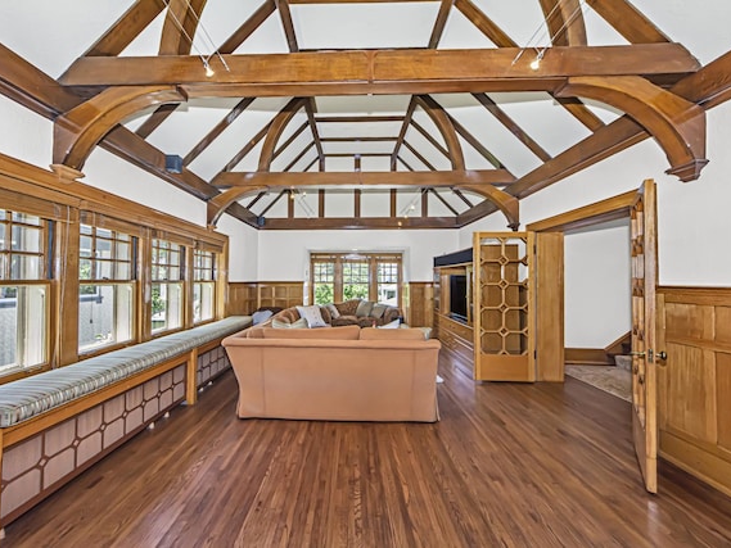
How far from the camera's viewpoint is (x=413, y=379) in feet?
10.9

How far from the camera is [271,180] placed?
528 centimetres

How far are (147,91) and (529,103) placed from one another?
3863mm

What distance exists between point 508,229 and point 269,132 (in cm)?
424

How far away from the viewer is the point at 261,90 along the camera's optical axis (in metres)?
2.62

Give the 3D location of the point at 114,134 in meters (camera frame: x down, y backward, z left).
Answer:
(-1.32, -3.17, 2.37)

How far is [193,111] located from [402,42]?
97.8 inches

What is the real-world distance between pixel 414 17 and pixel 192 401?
4764 millimetres

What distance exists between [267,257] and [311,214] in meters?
1.54

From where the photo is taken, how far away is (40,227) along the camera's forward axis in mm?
2613

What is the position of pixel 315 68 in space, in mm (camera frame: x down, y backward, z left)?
(-1496, -2522, 372)

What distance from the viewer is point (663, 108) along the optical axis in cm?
266

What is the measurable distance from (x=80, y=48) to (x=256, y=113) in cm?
232

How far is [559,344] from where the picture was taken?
4.99 m

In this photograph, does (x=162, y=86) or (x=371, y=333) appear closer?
(x=162, y=86)

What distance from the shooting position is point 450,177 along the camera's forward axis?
5.46 m

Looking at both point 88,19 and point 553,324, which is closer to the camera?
point 88,19

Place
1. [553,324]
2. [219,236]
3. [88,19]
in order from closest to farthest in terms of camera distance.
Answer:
1. [88,19]
2. [553,324]
3. [219,236]

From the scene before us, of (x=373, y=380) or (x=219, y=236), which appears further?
(x=219, y=236)

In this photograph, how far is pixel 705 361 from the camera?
268 centimetres

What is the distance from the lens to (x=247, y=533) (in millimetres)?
1916

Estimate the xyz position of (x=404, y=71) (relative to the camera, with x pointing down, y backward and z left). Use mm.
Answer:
(-1465, -2537, -270)

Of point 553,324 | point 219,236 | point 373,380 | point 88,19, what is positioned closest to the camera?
point 88,19
